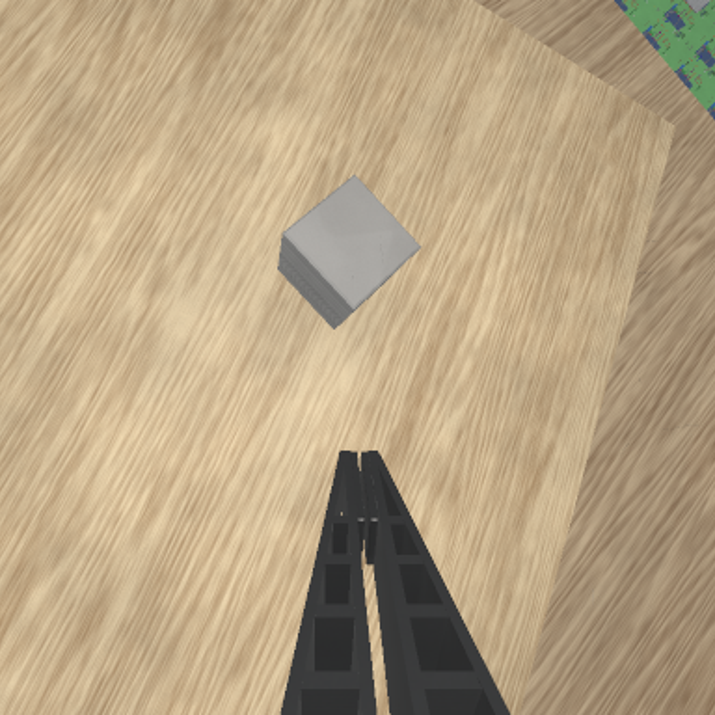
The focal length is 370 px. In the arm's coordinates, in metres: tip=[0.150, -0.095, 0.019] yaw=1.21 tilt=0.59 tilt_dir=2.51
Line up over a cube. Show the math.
Cube: pixel (343, 250)
Going straight down, the gripper lands at: (314, 443)
Gap right in the picture ≈ 0.005 m
Gap up in the picture ≈ 0.087 m
Picture right, in the arm's axes = (cos(yaw), sin(yaw)) = (cos(1.21), sin(1.21)) = (0.353, 0.936)
Picture up, in the arm's axes = (-sin(yaw), cos(yaw)) = (-0.936, 0.353)
Move = gap right × picture right + gap up × picture up = 0.005 × (0.353, 0.936) + 0.087 × (-0.936, 0.353) = (-0.080, 0.035) m
Goal = tip + move = (0.150, -0.095) + (-0.080, 0.035) = (0.070, -0.060) m
Distance to move = √((-0.080)² + 0.035²) = 0.087 m
Already lined up (within 0.02 m)? 0.087 ≥ 0.02, so no
